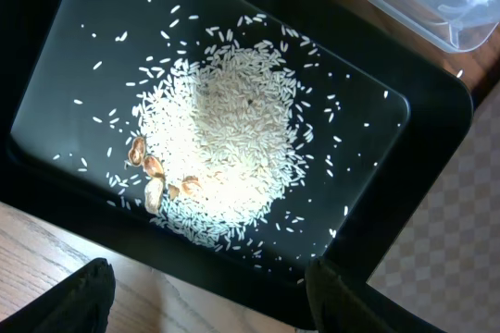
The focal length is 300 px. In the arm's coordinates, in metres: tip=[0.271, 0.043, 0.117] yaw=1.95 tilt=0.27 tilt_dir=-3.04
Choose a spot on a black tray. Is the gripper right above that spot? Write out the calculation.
Black tray: pixel (3, 148)
Going straight down, the gripper lands at: (193, 181)
Gap right in the picture ≈ -0.130 m
Gap up in the picture ≈ 0.023 m
Picture right, in the arm's axes = (cos(yaw), sin(yaw)) = (cos(1.95), sin(1.95)) = (-0.370, 0.929)
Picture up, in the arm's axes = (-sin(yaw), cos(yaw)) = (-0.929, -0.370)
Move = gap right * picture right + gap up * picture up = -0.130 * (-0.370, 0.929) + 0.023 * (-0.929, -0.370) = (0.027, -0.129) m
Target = tip + move = (0.271, 0.043) + (0.027, -0.129) = (0.298, -0.086) m
Length of the move = sqrt(0.027^2 + (-0.129)^2) = 0.132 m
Lined up (within 0.02 m)? 0.132 >= 0.02, so no
